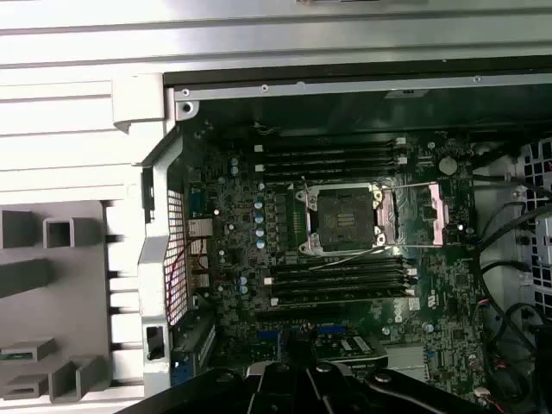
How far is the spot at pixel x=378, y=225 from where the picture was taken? Its depth is about 360 mm.
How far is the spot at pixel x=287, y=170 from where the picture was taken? Its depth is about 362 mm.
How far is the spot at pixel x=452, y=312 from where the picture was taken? Its depth is about 364 mm.
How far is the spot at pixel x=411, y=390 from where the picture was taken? Its depth is about 101 mm.
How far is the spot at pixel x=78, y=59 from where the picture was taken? Its depth is about 382 mm.
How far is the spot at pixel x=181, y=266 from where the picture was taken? Its depth is about 299 mm.
